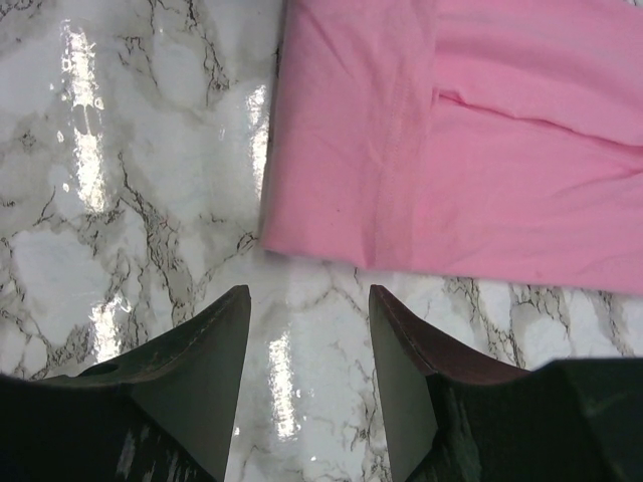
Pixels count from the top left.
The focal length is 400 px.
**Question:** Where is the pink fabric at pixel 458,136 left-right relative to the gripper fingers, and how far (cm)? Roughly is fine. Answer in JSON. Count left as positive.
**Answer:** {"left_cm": -9}

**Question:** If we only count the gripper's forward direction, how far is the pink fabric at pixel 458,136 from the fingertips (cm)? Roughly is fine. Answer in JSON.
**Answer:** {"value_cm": 14}

